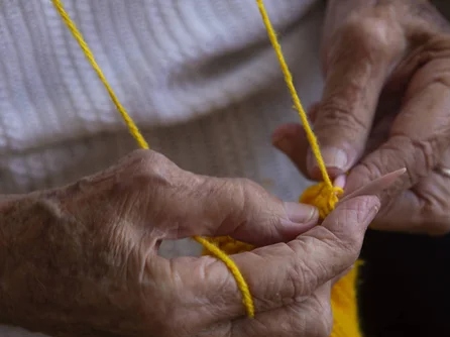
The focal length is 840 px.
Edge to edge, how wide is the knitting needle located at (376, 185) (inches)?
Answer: About 0.2 inches.
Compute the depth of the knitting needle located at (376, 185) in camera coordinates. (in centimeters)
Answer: It's 34.0 centimeters away.
